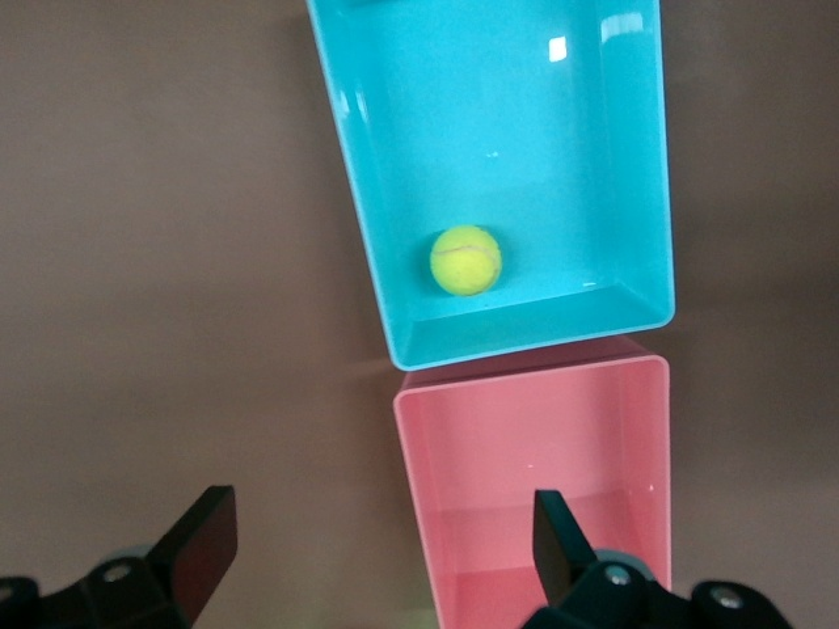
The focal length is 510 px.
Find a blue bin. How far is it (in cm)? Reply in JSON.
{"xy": [507, 117], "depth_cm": 46.8}
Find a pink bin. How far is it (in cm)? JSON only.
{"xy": [566, 418], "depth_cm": 56.6}
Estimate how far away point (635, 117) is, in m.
0.410
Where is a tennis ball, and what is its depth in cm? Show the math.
Position in the image: (464, 252)
Endpoints: (430, 260), (501, 260)
Span in pixels = 501 - 430 = 71 px
True span: about 6.5 cm
Distance = focal length * true span / span in pixels = 510 * 6.5 / 71 = 46.7 cm
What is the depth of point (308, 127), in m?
0.475
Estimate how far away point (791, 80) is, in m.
0.452
